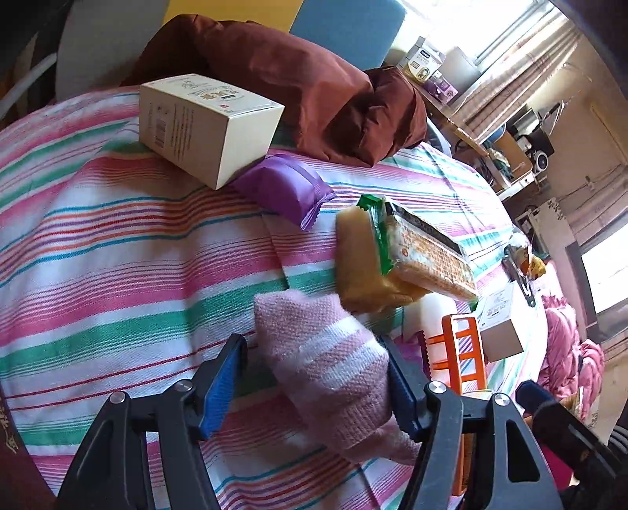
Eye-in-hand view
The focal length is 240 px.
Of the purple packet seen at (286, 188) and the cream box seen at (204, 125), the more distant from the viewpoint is the purple packet.
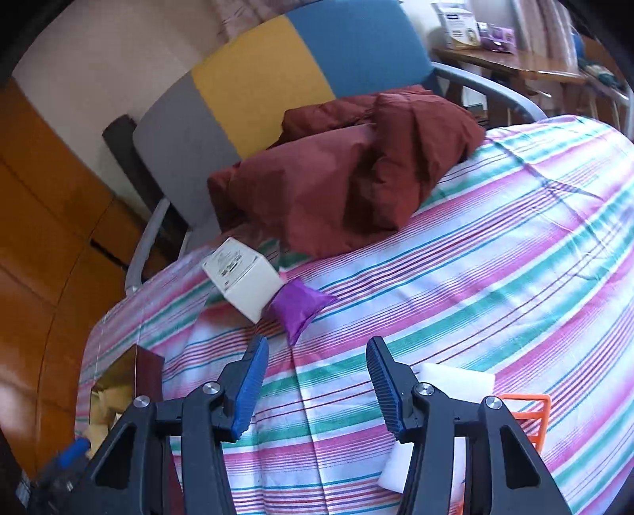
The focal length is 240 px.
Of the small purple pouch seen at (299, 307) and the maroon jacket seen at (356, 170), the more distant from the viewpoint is the maroon jacket.
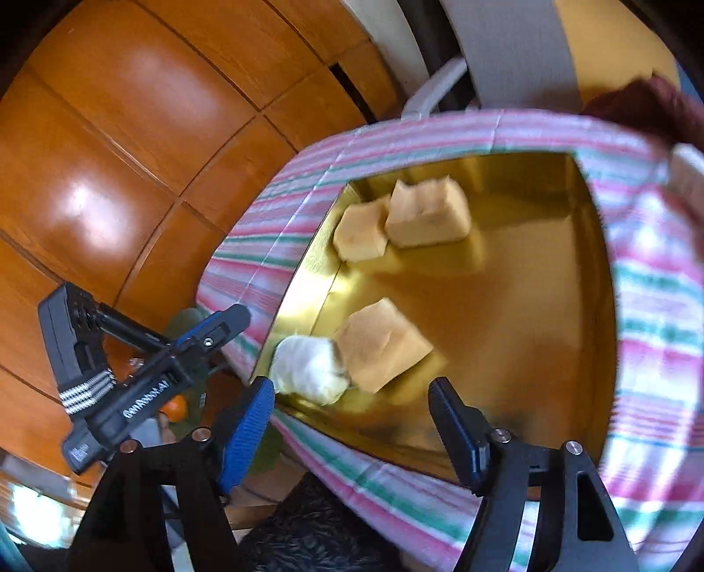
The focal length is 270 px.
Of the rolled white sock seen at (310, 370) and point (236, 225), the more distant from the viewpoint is point (236, 225).
